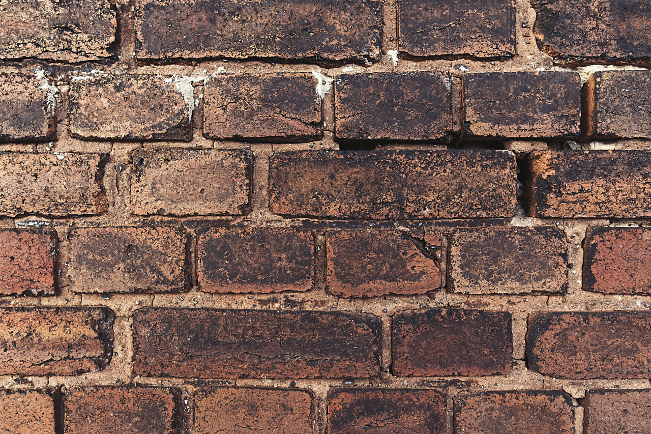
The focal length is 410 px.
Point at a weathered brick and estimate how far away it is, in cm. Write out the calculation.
Position in the image: (394, 183)
Edges: (271, 183), (515, 185)
Size in the image = √((515 − 271)² + (185 − 183)²) = 244 px
True size ≈ 22.4 cm
Distance = focal length × true size ÷ size in the image = 410 × 22.4 ÷ 244 = 37.6 cm
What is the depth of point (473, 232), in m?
0.378
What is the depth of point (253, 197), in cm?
38.5
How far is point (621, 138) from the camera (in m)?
0.378
